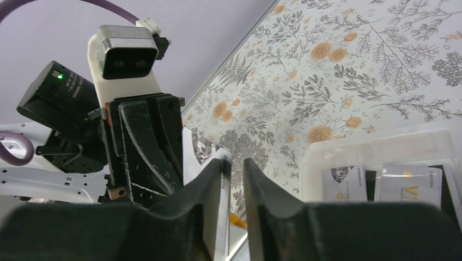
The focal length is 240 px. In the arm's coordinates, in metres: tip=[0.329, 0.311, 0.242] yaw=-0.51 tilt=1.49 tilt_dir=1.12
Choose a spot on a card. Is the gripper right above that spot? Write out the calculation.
Card: at (344, 179)
Where the gripper would land: (231, 162)
Offset right in the image ≈ 0.008 m
Offset up in the image ≈ 0.057 m, after correcting for the viewing angle (in raw pixels, the point is below the landing spot)
Image right, in the arm's axes = (cos(yaw), sin(yaw)) = (cos(-0.51), sin(-0.51)) = (0.873, -0.488)
Image up, in the arm's axes = (-sin(yaw), cos(yaw)) = (0.488, 0.873)
Move = offset right · image right + offset up · image up = 0.008 · (0.873, -0.488) + 0.057 · (0.488, 0.873) = (0.035, 0.046) m
Target = tip + move = (0.329, 0.311) + (0.035, 0.046) = (0.364, 0.357) m
Length of the move = √(0.035² + 0.046²) = 0.058 m
Lined up (within 0.02 m)? 0.058 ≥ 0.02, so no
